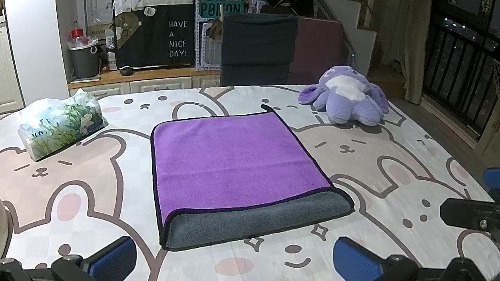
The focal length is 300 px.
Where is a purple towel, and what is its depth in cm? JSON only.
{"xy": [236, 158], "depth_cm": 54.8}
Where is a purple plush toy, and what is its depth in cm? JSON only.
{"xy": [347, 102], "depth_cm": 65.3}
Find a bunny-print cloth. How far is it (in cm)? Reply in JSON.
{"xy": [75, 198], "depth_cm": 44.4}
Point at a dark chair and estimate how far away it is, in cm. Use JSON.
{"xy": [255, 50], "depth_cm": 136.3}
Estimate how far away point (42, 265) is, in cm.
33.7
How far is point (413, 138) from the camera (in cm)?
66.6
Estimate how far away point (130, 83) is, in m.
2.135
